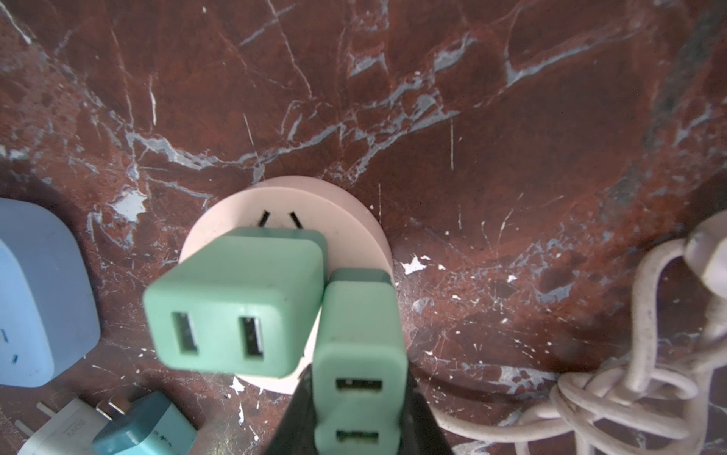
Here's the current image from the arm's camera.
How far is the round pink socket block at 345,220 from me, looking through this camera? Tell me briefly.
Estimated at 10.4 cm.
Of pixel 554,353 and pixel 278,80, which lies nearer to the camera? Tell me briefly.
Pixel 278,80, it seems.
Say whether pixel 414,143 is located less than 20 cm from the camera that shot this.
yep
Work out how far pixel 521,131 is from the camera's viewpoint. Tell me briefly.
It's about 11.4 cm away.
